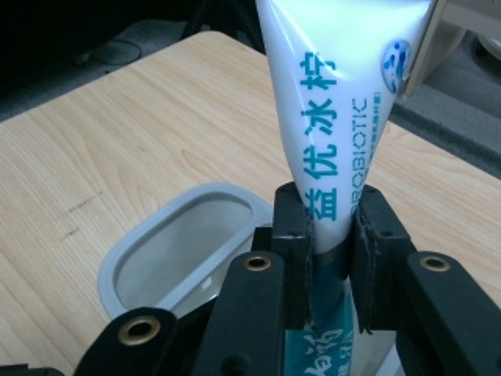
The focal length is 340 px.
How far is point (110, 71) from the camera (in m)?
1.38
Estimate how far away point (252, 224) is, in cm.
15.7
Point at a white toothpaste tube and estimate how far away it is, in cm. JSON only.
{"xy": [332, 94], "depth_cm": 7.7}
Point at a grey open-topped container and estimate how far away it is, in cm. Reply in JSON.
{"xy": [176, 253], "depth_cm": 17.4}
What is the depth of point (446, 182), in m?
0.33
